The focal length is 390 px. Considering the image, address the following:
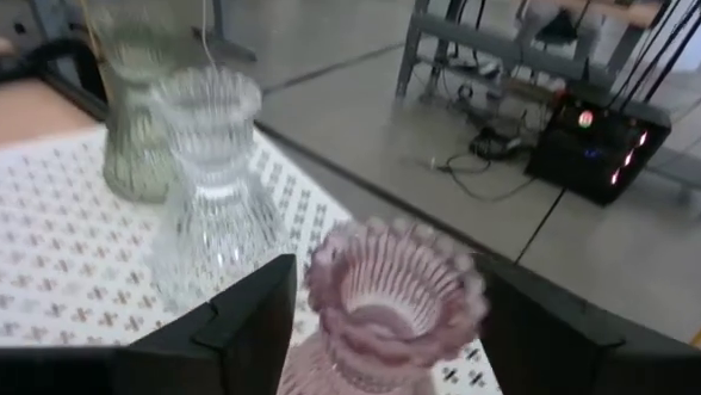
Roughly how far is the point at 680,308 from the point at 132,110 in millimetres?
2018

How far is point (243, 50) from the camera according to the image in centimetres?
299.1

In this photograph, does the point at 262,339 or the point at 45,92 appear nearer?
the point at 262,339

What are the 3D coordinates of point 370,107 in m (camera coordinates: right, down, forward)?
(0.128, -0.590, 2.566)

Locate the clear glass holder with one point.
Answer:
(212, 181)

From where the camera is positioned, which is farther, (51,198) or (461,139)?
(461,139)

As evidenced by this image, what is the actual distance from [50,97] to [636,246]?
7.237ft

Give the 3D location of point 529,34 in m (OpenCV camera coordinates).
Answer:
(1.300, -1.185, 2.829)

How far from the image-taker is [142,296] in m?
0.18

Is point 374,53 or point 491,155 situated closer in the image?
point 491,155

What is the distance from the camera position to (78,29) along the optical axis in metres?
2.91

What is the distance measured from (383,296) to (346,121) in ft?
7.69

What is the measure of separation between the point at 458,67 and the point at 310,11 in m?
2.17

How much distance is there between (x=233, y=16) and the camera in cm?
373.7

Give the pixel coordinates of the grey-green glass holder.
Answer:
(135,128)

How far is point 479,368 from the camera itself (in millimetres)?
178

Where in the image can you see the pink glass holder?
[390,307]

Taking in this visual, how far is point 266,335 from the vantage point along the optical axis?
0.256ft

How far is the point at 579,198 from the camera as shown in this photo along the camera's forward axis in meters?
2.05

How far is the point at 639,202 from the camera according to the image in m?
2.11
